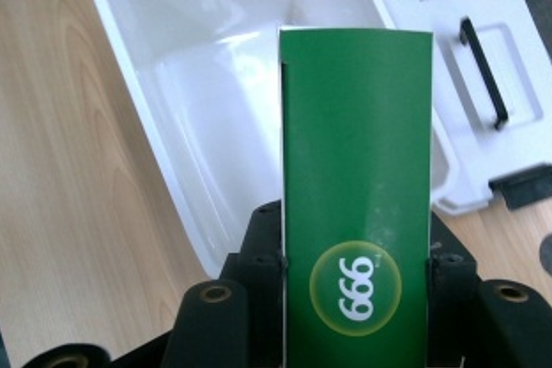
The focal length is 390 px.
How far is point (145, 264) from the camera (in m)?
0.340
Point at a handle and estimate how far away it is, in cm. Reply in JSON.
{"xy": [469, 39], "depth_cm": 35.2}
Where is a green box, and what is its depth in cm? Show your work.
Location: (354, 71)
Edges: (285, 226), (427, 226)
Apparent size = 427 - 285 = 142 px
True size ≈ 2.8 cm
Depth = focal length · true size / apparent size = 390 · 2.8 / 142 = 7.7 cm
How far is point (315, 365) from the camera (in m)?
0.079
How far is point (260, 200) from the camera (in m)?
0.363
